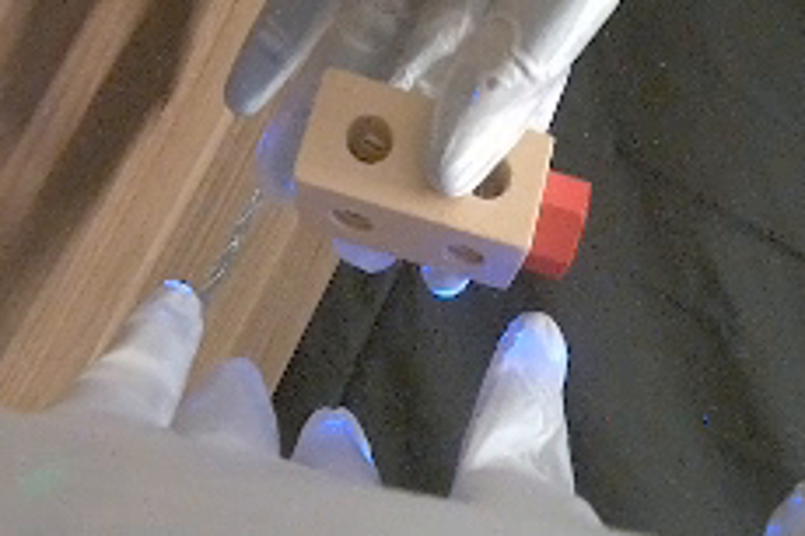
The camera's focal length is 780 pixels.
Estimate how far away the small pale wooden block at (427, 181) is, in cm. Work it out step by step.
Physical span ≈ 6.1 cm
Edge pixels: (302, 142), (536, 215)
Apparent span = √((536 - 302)² + (215 - 142)²) = 245 px
Depth = focal length × physical span / apparent span = 780 × 6.1 / 245 = 19.4 cm
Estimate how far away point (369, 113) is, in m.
0.195
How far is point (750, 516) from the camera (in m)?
0.679
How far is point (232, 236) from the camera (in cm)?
41.7
